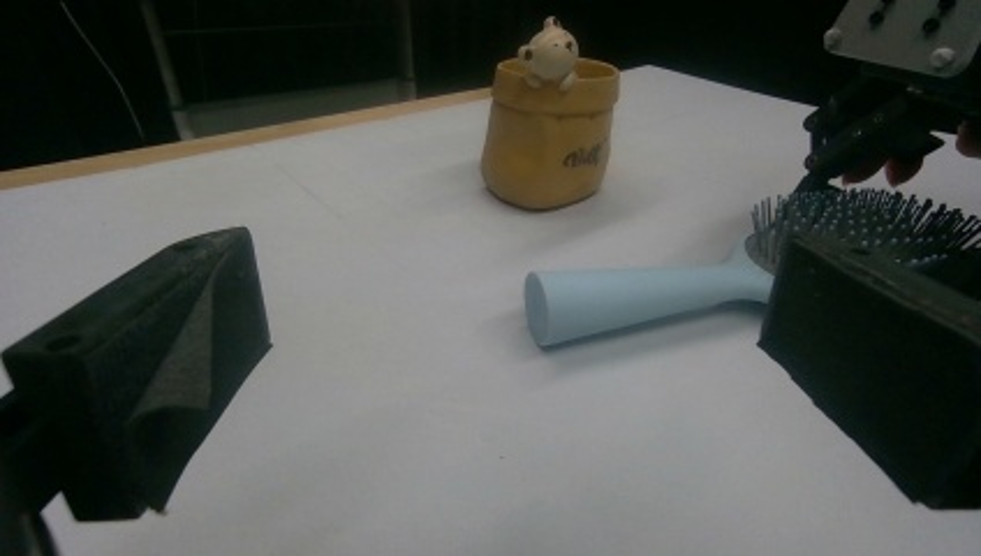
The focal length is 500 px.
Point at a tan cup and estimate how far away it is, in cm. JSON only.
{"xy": [547, 144], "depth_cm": 28.8}
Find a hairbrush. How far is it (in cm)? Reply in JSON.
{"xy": [584, 304], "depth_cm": 19.8}
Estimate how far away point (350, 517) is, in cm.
14.6
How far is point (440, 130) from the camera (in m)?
0.438
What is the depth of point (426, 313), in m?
0.226
